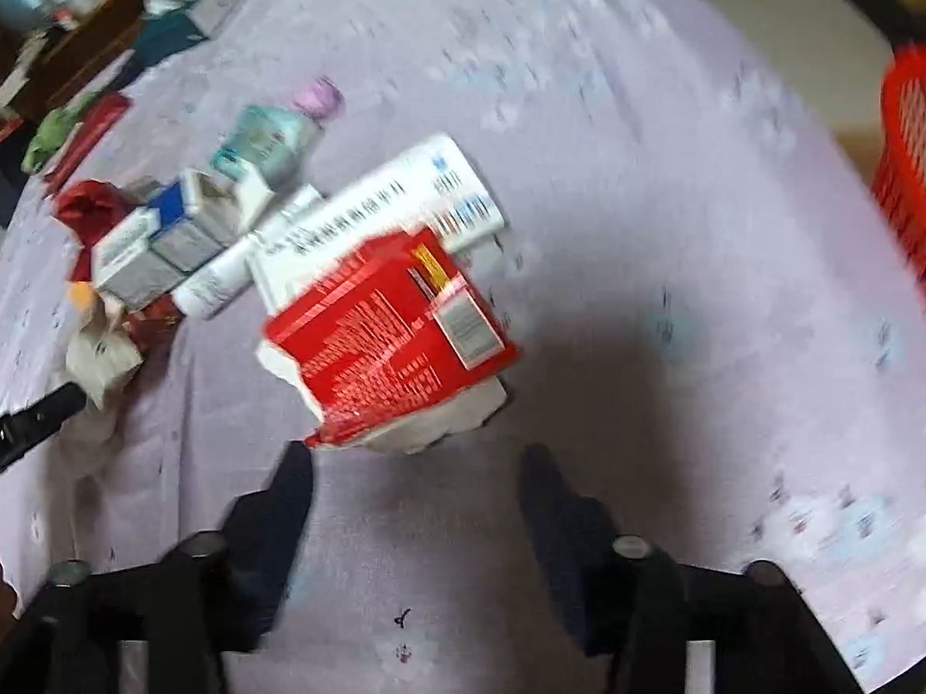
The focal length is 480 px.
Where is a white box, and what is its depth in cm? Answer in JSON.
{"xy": [392, 205], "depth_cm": 20.3}
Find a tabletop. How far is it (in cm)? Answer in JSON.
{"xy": [656, 65], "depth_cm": 20.4}
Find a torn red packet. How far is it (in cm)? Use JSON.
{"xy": [392, 329], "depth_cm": 19.1}
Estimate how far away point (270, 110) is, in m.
0.277
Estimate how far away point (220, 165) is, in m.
0.292
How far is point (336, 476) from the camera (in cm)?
19.0
